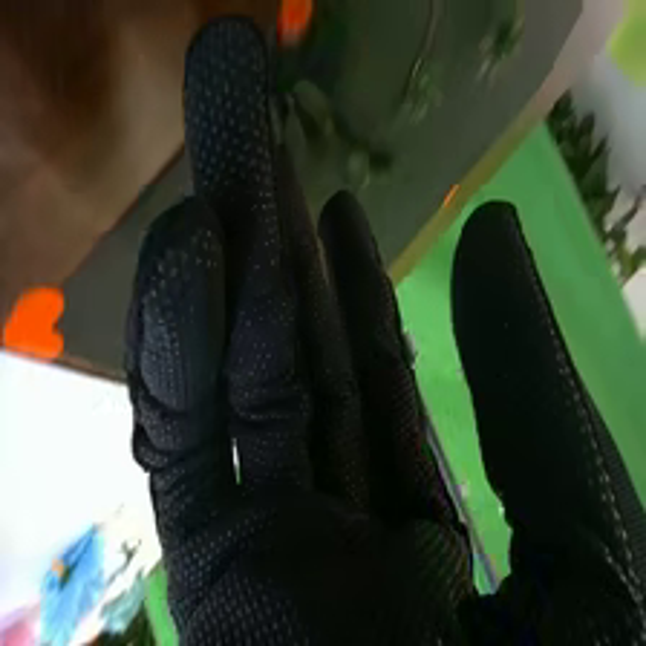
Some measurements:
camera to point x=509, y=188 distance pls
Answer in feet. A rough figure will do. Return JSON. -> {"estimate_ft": 4}
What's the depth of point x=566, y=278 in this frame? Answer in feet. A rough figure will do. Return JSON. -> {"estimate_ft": 4}
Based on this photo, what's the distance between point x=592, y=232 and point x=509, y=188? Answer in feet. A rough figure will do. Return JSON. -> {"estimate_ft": 1}
